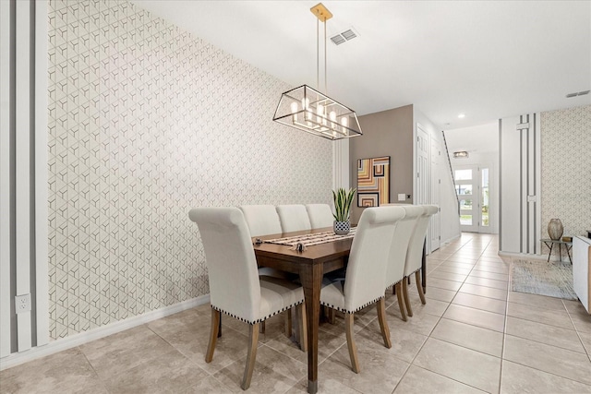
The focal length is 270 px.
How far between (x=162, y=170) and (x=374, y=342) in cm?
225

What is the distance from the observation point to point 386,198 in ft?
15.4

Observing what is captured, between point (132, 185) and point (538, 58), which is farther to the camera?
point (538, 58)

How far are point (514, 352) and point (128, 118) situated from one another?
3332mm

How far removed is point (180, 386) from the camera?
1472 mm

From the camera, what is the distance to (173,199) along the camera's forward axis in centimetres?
250

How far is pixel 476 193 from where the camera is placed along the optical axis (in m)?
8.11

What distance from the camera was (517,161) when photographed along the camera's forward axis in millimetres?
4922

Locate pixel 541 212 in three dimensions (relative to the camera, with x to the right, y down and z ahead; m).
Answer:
(4.34, 0.28, 4.71)

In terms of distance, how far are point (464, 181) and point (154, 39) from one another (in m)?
8.88

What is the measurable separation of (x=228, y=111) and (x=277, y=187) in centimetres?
113

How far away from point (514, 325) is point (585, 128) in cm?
433

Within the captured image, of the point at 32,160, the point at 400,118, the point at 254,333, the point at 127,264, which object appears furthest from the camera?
the point at 400,118

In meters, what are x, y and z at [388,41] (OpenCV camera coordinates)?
(0.93, -1.57, 2.69)

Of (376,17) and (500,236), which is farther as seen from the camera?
(500,236)

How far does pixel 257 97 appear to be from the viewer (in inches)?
130

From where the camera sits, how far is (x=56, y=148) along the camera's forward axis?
1842 millimetres

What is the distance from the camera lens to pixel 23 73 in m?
1.71

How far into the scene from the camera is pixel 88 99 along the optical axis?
198 cm

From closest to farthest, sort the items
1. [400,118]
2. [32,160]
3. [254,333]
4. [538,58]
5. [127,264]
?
[254,333] → [32,160] → [127,264] → [538,58] → [400,118]

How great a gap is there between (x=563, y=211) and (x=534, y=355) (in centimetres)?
419

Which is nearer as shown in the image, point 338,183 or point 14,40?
point 14,40

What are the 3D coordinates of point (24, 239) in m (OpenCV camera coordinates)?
(-1.73, 0.27, 1.71)
